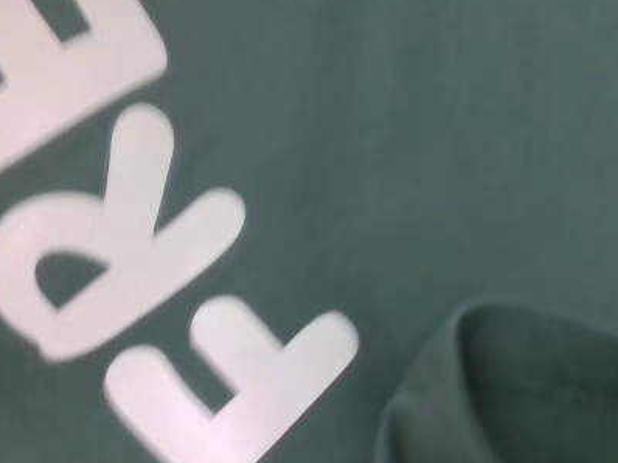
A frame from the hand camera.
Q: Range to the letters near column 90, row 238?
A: 0.201 meters
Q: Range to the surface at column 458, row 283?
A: 0.217 meters
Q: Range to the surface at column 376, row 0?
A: 0.225 meters
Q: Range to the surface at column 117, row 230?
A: 0.202 meters
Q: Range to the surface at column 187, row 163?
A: 0.207 meters
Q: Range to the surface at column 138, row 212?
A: 0.203 meters
